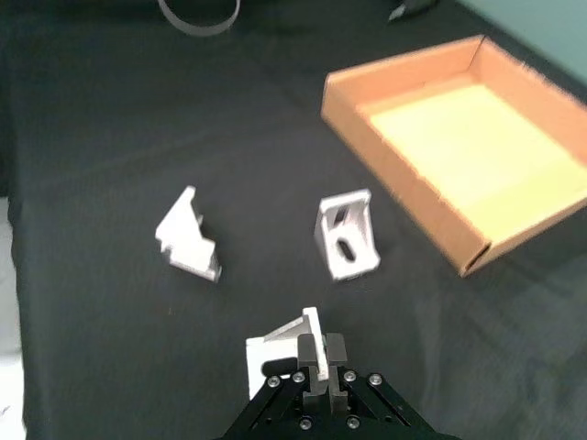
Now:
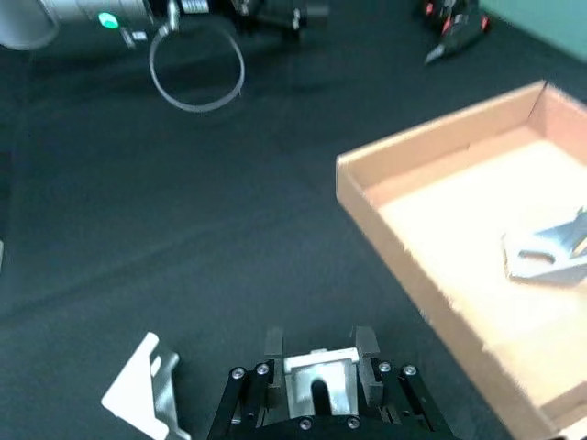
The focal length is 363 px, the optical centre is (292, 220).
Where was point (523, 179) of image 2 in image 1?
[463, 110]
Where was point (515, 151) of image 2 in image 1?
[458, 91]
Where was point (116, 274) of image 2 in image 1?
[134, 164]
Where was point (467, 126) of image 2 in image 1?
[424, 65]
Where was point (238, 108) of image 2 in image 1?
[229, 41]
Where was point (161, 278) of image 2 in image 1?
[177, 167]
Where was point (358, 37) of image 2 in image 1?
out of view
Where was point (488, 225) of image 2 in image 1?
[438, 139]
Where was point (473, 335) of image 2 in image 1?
[432, 193]
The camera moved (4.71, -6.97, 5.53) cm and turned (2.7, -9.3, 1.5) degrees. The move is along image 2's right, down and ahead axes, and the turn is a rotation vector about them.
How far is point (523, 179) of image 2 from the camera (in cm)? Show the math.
Same point in image 1: (463, 110)
Lens distortion: small
Without the rotation = (463, 110) rotated by (-2.7, 9.3, -1.5) degrees = (535, 113)
Shift in y = 113 - 179 = -66 px
Pixels from centre = 113 - 220 = -107 px
Depth = (focal length × move down - pixels from centre × move ahead) / shift = (363 × (-6.97) - (-107) × 5.53) / (-66) = (-2530.11 - (-591.71)) / (-66) = -1938.4 / (-66) = 29.4 cm
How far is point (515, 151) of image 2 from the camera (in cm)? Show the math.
Same point in image 1: (458, 91)
Lens distortion: small
Without the rotation = (458, 91) rotated by (-2.7, 9.3, -1.5) degrees = (528, 94)
Shift in y = 94 - 151 = -57 px
Pixels from centre = 94 - 220 = -126 px
Depth = (focal length × move down - pixels from centre × move ahead) / shift = (363 × (-6.97) - (-126) × 5.53) / (-57) = (-2530.11 - (-696.78)) / (-57) = -1833.33 / (-57) = 32.2 cm
